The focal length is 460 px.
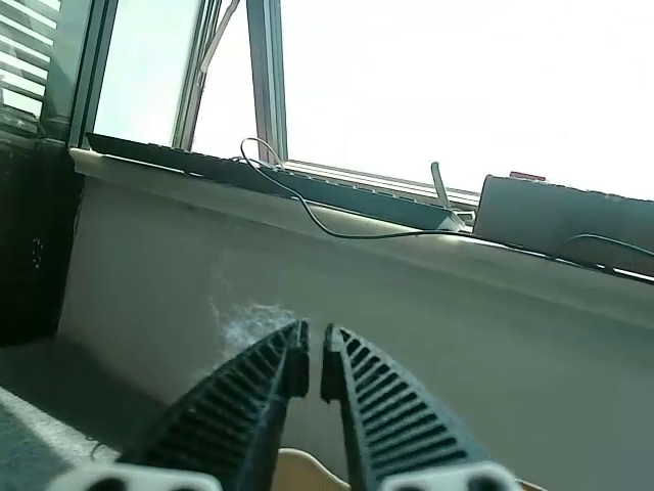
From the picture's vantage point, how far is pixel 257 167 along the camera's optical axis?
49.4 centimetres

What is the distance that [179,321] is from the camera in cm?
57.2

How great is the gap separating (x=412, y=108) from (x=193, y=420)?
0.79 meters

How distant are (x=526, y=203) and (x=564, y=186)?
0.03 metres

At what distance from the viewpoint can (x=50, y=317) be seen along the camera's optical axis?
2.236 ft

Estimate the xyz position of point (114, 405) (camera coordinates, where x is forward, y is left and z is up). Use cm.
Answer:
(53.6, 25.9, -18.5)

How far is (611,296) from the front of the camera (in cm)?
34.1

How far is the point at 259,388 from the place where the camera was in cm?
9.8

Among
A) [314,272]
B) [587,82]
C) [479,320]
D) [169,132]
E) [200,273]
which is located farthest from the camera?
[169,132]

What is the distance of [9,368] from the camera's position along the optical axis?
56.2cm

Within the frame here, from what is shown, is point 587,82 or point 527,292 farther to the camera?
point 587,82

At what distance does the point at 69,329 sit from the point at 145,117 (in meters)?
0.35

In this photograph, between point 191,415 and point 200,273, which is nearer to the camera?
point 191,415

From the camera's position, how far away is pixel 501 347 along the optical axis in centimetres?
39.4

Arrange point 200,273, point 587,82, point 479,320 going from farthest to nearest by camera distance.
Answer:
point 587,82 > point 200,273 > point 479,320

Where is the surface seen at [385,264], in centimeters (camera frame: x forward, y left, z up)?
(44.5, -4.5, -1.8)

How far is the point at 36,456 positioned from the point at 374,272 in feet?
1.15

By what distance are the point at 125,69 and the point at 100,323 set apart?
374mm

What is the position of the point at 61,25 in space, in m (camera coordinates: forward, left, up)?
(0.605, 0.364, 0.290)

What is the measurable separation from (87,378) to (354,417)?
23.74 inches

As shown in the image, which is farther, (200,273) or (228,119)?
(228,119)

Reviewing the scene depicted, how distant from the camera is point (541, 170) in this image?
0.74 metres

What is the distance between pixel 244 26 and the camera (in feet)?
2.85
